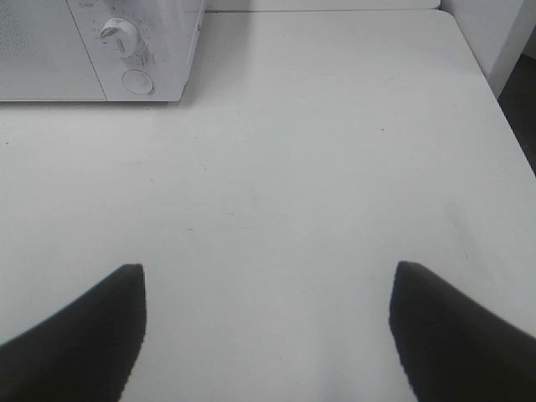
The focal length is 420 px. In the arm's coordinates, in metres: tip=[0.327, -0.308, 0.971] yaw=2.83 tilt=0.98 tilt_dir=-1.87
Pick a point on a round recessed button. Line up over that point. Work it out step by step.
Round recessed button: pixel (138, 83)
Spot straight below the gripper: below the picture
Gap right in the picture: about -0.150 m
Gap up in the picture: about 0.345 m
Picture right, in the arm's axes = (cos(yaw), sin(yaw)) = (cos(2.83), sin(2.83)) = (-0.952, 0.307)
Picture up, in the arm's axes = (-sin(yaw), cos(yaw)) = (-0.307, -0.952)
Move = gap right * picture right + gap up * picture up = -0.150 * (-0.952, 0.307) + 0.345 * (-0.307, -0.952) = (0.037, -0.374) m
Goal = tip + move = (0.327, -0.308) + (0.037, -0.374) = (0.364, -0.682) m
Length of the move = sqrt(0.037^2 + (-0.374)^2) = 0.376 m
Lined up before moving (within 0.02 m)? 0.376 >= 0.02, so no
